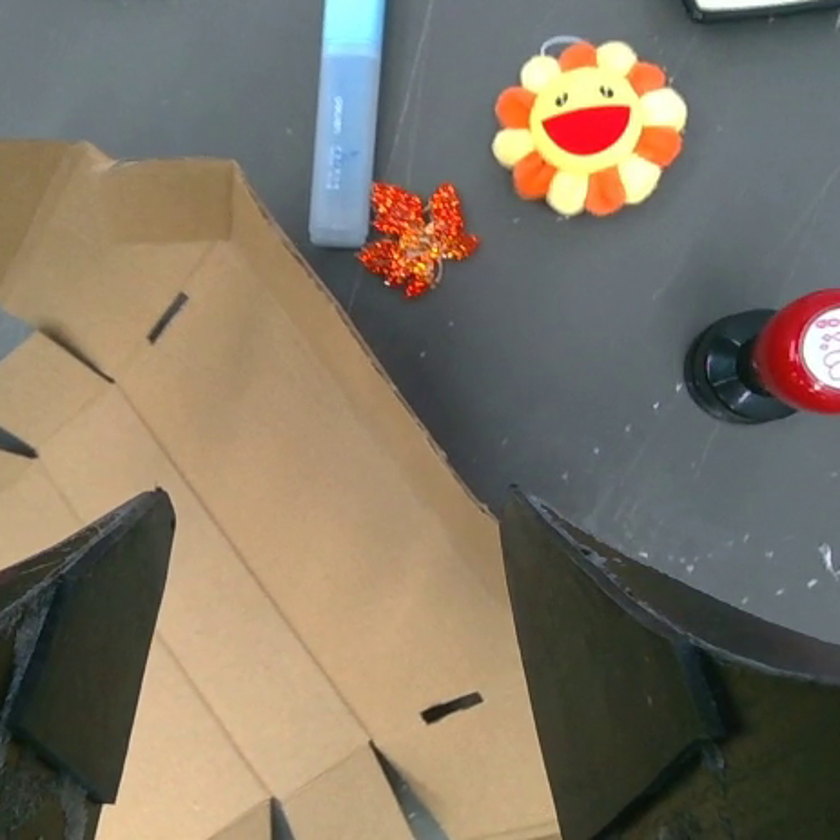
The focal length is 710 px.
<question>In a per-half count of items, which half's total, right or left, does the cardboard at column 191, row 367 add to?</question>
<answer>left</answer>
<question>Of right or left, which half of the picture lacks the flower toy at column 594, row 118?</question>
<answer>left</answer>
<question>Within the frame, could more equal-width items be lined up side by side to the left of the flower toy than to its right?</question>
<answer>yes</answer>
